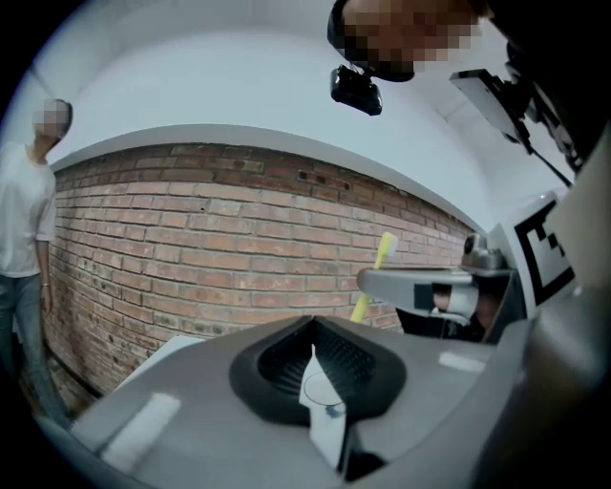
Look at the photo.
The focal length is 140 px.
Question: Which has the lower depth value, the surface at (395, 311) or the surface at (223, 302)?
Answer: the surface at (223, 302)

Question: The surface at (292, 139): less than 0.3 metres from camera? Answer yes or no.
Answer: no

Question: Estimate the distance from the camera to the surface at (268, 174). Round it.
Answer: approx. 0.48 metres

